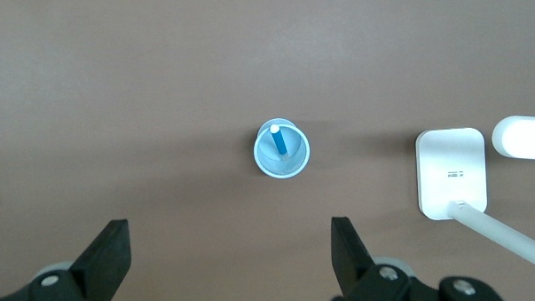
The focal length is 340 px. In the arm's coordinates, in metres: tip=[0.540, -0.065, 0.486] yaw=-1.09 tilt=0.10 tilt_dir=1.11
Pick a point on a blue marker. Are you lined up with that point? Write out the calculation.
Blue marker: at (275, 130)
Going straight down, the gripper lands at: (260, 122)
Gap right in the image: about 0.027 m
Gap up in the image: about -0.003 m
Image right, in the arm's axes = (cos(yaw), sin(yaw)) = (cos(-1.09), sin(-1.09)) = (0.462, -0.887)
Image up, in the arm's axes = (-sin(yaw), cos(yaw)) = (0.887, 0.462)
Move = gap right * image right + gap up * image up = 0.027 * (0.462, -0.887) + (-0.003) * (0.887, 0.462) = (0.010, -0.025) m
New position = tip + move = (0.540, -0.065) + (0.010, -0.025) = (0.550, -0.090) m
Length of the move = sqrt(0.010^2 + (-0.025)^2) = 0.027 m
Lined up (within 0.02 m)? 0.027 >= 0.02, so no
